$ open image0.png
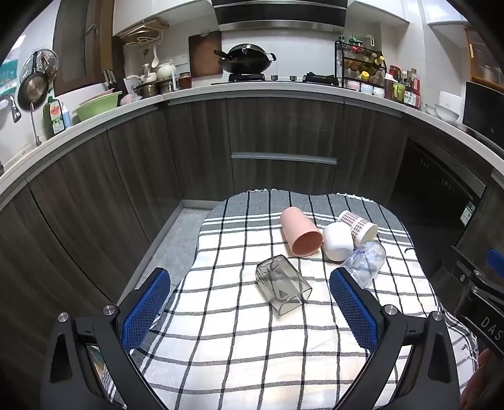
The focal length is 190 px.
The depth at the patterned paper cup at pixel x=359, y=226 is 39 centimeters.
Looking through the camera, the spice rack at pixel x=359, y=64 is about 87 centimeters away.
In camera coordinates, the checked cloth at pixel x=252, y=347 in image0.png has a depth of 26 centimeters.
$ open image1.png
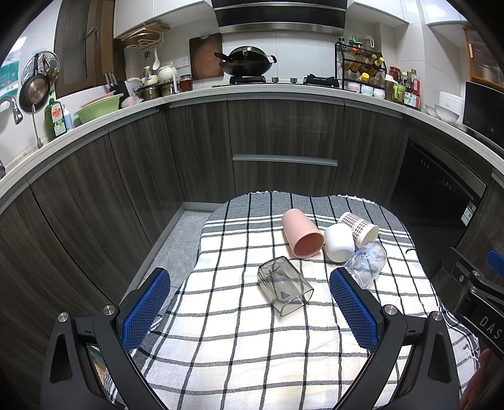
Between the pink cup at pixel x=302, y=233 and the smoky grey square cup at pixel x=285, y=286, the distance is 12 centimeters.
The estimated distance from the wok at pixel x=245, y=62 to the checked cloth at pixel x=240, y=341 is 120 centimeters.
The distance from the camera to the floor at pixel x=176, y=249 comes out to 109 centimeters.
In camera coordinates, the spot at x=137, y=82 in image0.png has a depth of 110 centimeters.
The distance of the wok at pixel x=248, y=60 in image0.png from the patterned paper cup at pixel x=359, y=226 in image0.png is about 102 centimeters.
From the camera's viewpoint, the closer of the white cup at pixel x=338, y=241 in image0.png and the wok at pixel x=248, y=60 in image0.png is the white cup.
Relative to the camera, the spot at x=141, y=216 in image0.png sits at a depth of 89 centimeters.
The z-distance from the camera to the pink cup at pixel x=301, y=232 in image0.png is 38 centimeters.
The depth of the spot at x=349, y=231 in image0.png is 38 centimeters.
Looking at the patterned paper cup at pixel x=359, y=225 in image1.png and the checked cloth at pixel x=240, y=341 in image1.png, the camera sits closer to the checked cloth.
